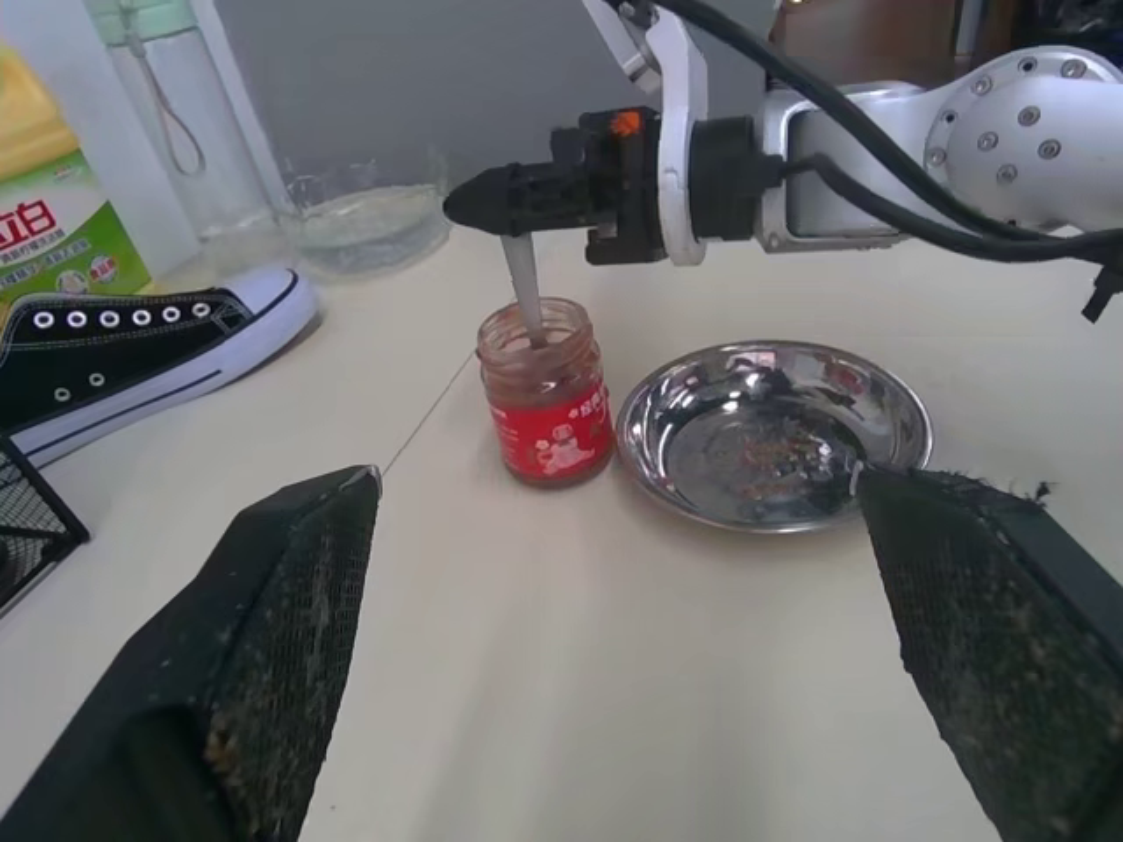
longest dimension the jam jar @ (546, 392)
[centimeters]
About 8.1 centimeters
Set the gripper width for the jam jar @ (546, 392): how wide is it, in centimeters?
About 5.6 centimeters
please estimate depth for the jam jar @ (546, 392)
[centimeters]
About 32.8 centimeters
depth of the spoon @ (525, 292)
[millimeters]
About 322 millimeters
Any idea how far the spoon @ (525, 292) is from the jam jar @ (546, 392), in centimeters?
About 4.8 centimeters
